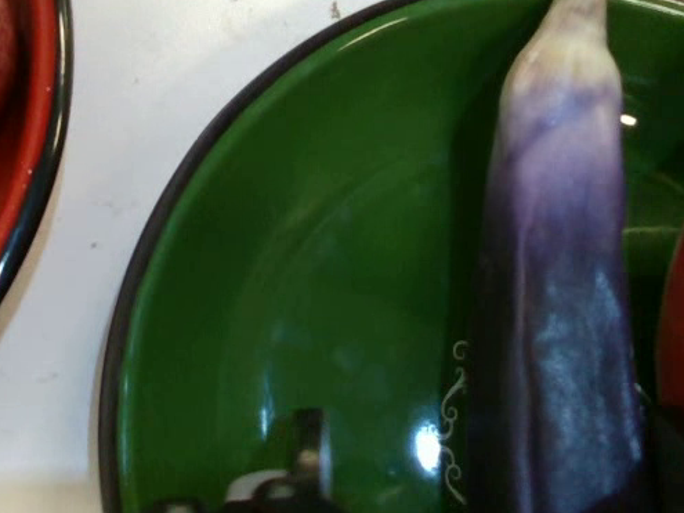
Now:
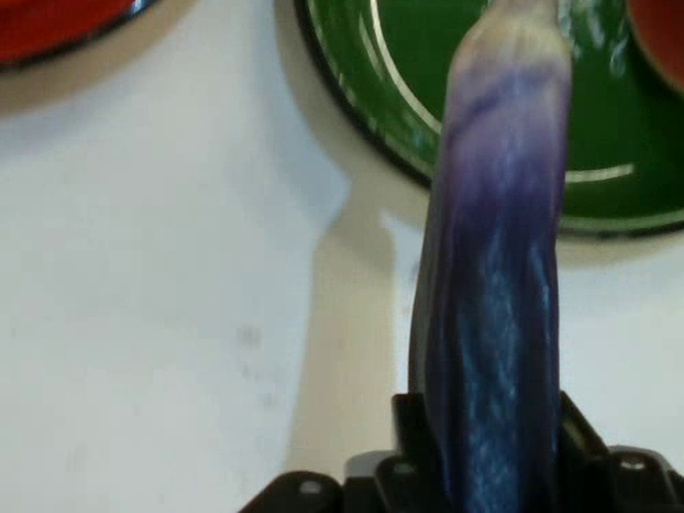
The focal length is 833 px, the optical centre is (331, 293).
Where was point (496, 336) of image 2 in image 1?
moved
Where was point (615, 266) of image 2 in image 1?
out of view
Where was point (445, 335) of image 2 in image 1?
moved
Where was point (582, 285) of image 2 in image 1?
out of view
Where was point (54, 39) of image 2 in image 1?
out of view
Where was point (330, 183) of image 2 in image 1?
out of view
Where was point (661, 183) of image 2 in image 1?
out of view
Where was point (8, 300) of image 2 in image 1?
out of view
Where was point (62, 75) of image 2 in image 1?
out of view
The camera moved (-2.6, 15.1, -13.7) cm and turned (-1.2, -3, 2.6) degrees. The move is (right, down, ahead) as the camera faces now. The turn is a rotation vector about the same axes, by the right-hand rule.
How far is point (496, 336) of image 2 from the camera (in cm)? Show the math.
In image 1: it moved, so can't triangulate
Depth ≈ 15.8 cm
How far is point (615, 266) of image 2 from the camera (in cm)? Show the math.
In image 1: out of view, so can't triangulate
Depth ≈ 33.7 cm
